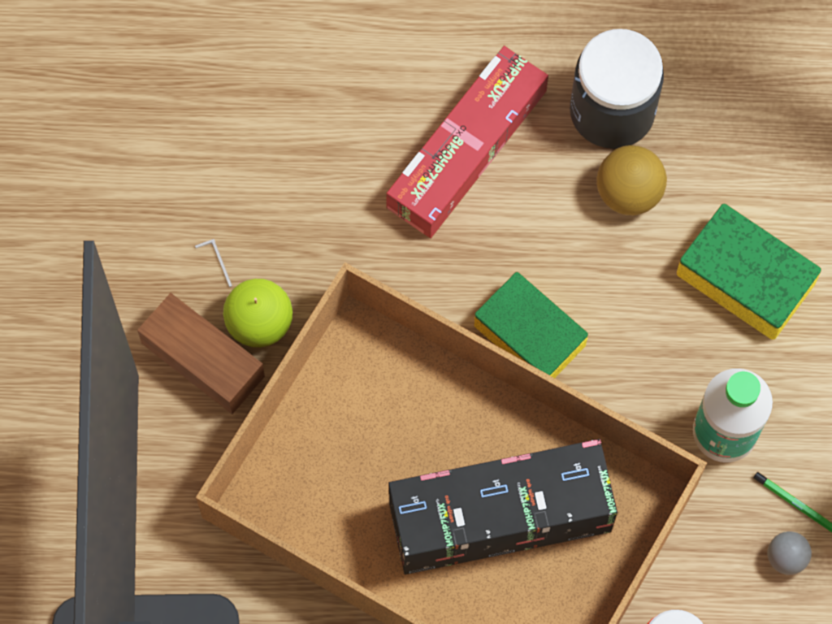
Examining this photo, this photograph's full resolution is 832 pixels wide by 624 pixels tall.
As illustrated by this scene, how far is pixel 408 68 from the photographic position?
2.50 meters

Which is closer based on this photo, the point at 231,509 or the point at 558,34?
the point at 231,509

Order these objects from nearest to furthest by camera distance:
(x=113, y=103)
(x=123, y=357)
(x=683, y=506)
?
(x=123, y=357) → (x=683, y=506) → (x=113, y=103)

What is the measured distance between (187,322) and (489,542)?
0.35 metres

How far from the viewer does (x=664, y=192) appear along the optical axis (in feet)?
7.94

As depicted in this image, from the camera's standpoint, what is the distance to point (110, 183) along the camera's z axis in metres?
2.46

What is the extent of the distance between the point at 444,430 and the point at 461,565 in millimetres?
130

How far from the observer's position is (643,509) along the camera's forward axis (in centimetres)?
235.6

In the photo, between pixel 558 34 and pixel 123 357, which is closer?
pixel 123 357

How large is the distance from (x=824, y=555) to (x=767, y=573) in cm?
5.6

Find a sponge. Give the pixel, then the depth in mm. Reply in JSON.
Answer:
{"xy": [748, 270], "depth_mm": 2392}

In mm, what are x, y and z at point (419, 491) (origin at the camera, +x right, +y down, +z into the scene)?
(3, 161, 2283)

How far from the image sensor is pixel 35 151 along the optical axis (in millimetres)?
2472

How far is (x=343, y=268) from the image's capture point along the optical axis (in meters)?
2.35

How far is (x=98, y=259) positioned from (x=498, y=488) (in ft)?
1.64

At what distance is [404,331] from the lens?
2.41 m

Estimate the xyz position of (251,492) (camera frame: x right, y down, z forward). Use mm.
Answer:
(-152, 167, 2360)

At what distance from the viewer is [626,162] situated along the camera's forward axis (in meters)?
2.40
